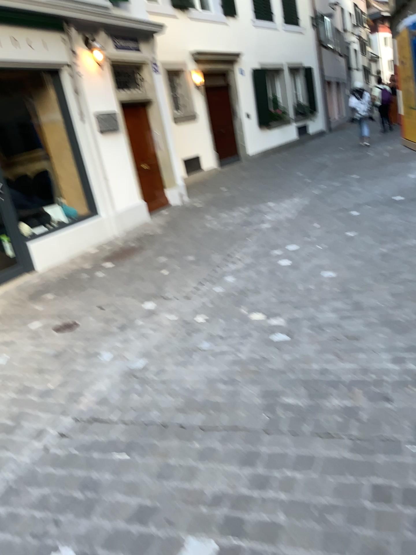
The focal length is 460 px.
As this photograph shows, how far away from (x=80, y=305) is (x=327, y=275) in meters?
2.27

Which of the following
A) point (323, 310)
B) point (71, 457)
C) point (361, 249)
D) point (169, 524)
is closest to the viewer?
point (169, 524)

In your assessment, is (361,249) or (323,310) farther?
(361,249)

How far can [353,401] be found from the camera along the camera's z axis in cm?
206

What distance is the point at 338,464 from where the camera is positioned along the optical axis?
1.72 meters

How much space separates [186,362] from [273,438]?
3.22ft

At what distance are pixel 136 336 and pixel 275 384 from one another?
1.38 metres

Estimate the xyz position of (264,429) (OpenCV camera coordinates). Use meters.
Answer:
(0.25, 0.69, 2.03)

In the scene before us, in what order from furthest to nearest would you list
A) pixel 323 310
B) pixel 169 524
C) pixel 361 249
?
1. pixel 361 249
2. pixel 323 310
3. pixel 169 524

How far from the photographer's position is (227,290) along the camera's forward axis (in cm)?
394

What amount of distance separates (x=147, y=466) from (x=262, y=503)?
57 centimetres

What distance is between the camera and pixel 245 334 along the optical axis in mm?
3031

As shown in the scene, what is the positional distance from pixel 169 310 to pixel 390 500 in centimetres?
251

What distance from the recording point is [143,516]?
5.59 ft

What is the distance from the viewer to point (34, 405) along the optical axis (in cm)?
274

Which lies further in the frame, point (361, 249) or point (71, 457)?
point (361, 249)

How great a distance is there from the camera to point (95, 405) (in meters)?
2.59

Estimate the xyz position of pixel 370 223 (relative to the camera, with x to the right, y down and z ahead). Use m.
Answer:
(1.69, -0.50, 4.78)

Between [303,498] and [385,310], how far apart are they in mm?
1574

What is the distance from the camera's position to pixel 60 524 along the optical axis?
5.80 ft

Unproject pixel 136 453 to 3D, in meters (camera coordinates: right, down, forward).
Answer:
(-0.32, 0.82, 2.09)

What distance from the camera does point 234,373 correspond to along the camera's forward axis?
2566 millimetres
